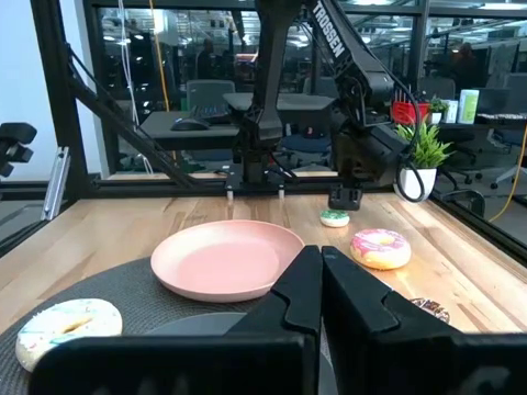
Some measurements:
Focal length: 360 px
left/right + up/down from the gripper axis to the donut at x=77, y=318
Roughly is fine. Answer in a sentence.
The in-plane displacement from the gripper axis to the donut at x=77, y=318 amounts to 21 cm to the left and 17 cm down.
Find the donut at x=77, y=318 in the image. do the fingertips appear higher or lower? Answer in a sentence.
In the image, the fingertips appear higher than the donut at x=77, y=318.
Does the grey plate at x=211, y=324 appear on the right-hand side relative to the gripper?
No
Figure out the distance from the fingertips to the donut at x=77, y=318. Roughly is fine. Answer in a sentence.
The Euclidean distance from the gripper fingertips to the donut at x=77, y=318 is 32 cm.
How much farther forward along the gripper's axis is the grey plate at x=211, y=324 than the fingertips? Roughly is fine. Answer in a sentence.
For the fingertips to be even with the grey plate at x=211, y=324, the arm must advance 20 cm.
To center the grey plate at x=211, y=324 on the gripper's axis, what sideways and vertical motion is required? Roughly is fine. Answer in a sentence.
The sideways and vertical offset from the gripper's axis to the grey plate at x=211, y=324 is 9 cm to the left and 19 cm down.
